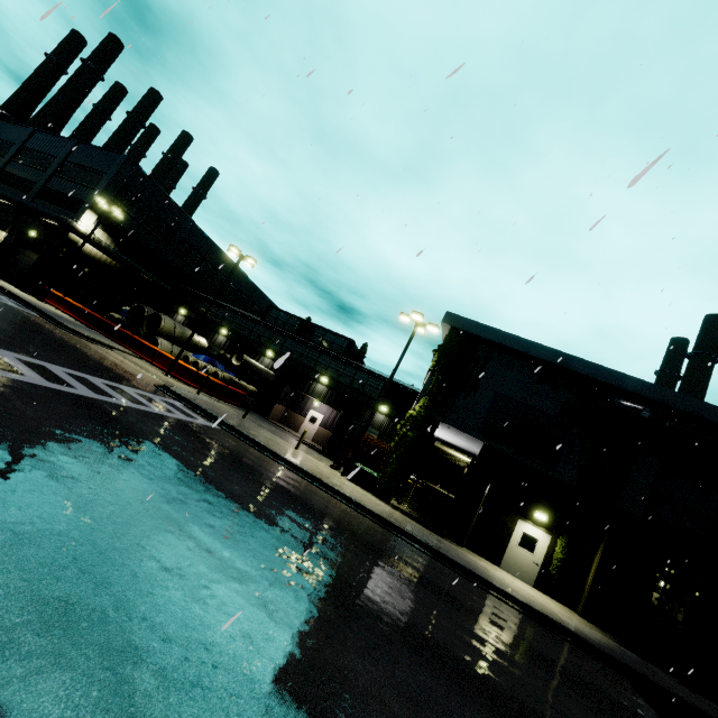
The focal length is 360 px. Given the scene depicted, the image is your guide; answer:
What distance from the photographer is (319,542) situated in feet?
27.8

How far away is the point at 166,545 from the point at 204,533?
0.98m

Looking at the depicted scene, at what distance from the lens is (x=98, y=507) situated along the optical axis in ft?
17.0

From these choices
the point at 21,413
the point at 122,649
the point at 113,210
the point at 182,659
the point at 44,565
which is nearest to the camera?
the point at 122,649

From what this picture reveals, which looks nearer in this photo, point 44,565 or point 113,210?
point 44,565

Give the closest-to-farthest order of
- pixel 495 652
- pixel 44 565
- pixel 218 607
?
1. pixel 44 565
2. pixel 218 607
3. pixel 495 652

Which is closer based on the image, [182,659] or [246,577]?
[182,659]

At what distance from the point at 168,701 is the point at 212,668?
1.94ft

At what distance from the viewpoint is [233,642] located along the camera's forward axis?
3.99 meters

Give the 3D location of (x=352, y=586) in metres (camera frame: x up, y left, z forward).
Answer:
(-4.46, 0.12, 7.05)

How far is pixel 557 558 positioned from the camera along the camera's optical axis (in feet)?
52.7

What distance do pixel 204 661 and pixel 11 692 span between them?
60.6 inches

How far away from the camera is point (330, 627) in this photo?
206 inches

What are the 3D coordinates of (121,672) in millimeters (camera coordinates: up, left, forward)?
(-2622, 1984, 3002)

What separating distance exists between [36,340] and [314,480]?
1251 cm

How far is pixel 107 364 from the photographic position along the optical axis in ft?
57.5

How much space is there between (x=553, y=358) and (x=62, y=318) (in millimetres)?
30881

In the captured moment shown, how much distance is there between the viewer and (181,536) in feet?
18.3

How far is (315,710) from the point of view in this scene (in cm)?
365

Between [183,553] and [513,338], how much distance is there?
57.7 feet

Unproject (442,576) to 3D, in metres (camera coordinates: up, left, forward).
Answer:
(-6.80, -2.62, 11.24)

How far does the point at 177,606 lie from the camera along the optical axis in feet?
13.4

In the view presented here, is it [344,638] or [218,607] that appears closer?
[218,607]
